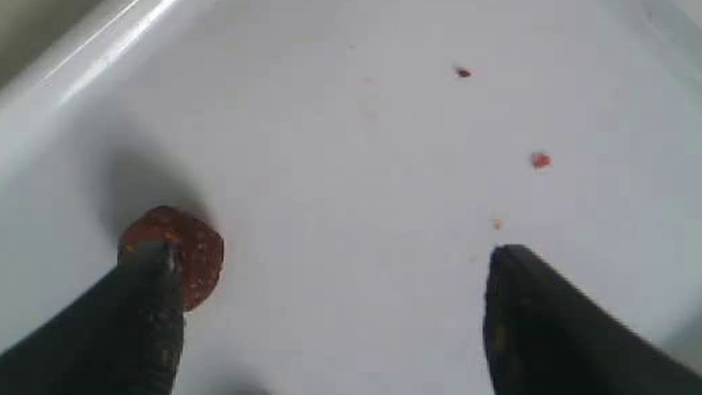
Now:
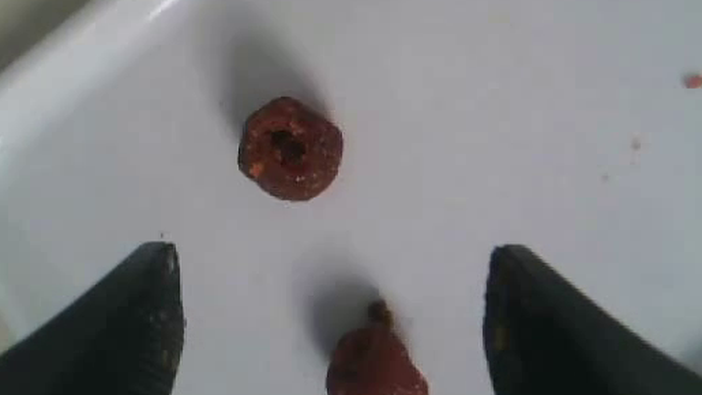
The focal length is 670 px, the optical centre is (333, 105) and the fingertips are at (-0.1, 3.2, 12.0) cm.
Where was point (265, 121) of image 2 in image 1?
[142, 231]
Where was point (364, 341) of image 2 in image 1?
out of view
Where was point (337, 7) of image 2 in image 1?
[213, 113]
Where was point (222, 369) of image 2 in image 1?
out of view
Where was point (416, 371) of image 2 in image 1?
out of view
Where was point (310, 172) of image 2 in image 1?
[189, 282]
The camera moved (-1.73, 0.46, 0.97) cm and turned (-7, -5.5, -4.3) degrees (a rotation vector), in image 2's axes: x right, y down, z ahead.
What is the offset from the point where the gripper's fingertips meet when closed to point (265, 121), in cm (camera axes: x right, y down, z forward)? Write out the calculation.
Same point in image 1: (142, 231)
Lens distortion: small
Without the rotation = (142, 231) rotated by (7, 5.5, 4.3) degrees = (207, 134)
Parallax in x = 207 - 265 = -58 px
Pixels from centre = 207 - 333 = -126 px
Depth = (focal length * move right - pixels from centre * move ahead) / parallax = (670 * (-1.73) - (-126) * 0.97) / (-58) = (-1159.1 - (-122.22)) / (-58) = -1036.88 / (-58) = 17.9 cm
Right of the camera = (x - centre x) * depth / focal length = (265 - 333) * 17.9 / 670 = -1.8 cm
Down from the camera = (y - centre y) * depth / focal length = (121 - 105) * 17.9 / 670 = 0.4 cm
From the fingertips = (right, down, depth) - fingertips = (-1.8, 0.4, 17.9) - (-0.1, 3.2, 12.0) = (-1.7, -2.8, 5.9) cm
If I closed now, would that point be between the fingertips? no
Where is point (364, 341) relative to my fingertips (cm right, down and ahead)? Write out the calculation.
Same point in image 1: out of view, so can't triangulate
Estimated depth ~ 18.4 cm
Right of the camera = (x - centre x) * depth / focal length = (364 - 333) * 18.4 / 670 = 0.9 cm
Down from the camera = (y - centre y) * depth / focal length = (341 - 105) * 18.4 / 670 = 6.5 cm
From the fingertips = (right, down, depth) - fingertips = (0.9, 6.5, 18.4) - (-0.1, 3.2, 12.0) = (1.0, 3.3, 6.4) cm
If I closed now, would that point be between the fingertips? no
